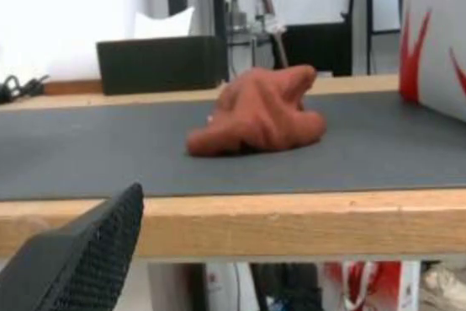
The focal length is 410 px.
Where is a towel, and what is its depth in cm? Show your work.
Position in the image: (259, 112)
Endpoints: (251, 69), (257, 152)
Size in pixels = sqrt((257 - 251)**2 + (152 - 69)**2) = 83 px
Physical size ~ 7.3 cm
Depth = focal length * physical size / size in pixels = 410 * 7.3 / 83 = 36.1 cm
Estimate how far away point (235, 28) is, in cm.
193.2
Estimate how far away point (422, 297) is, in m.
1.547
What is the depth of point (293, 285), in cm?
156.6
